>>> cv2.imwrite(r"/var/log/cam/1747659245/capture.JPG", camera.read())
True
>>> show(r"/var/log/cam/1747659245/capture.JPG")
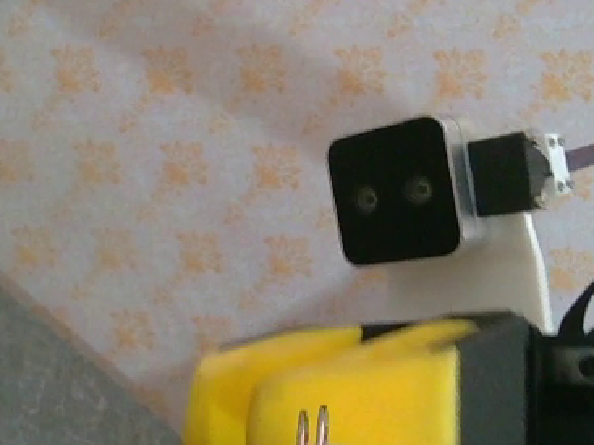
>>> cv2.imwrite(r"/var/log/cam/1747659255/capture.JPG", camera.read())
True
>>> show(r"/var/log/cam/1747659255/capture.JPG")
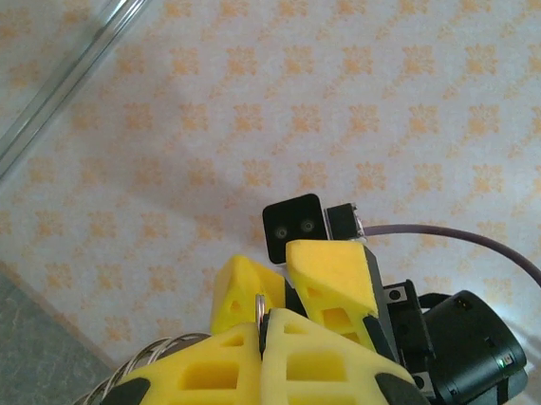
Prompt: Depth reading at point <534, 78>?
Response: Around 59.3 cm.

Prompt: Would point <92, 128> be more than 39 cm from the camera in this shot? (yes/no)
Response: Yes.

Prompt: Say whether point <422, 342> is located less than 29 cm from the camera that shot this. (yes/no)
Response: Yes.

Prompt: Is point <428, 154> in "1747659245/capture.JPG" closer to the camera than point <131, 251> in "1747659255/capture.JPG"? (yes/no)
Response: Yes.

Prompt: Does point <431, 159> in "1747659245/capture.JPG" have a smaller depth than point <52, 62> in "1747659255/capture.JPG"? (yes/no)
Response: Yes.

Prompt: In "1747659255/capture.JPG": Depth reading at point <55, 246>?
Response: Around 64.8 cm.

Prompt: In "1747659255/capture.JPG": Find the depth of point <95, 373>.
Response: Around 58.7 cm.

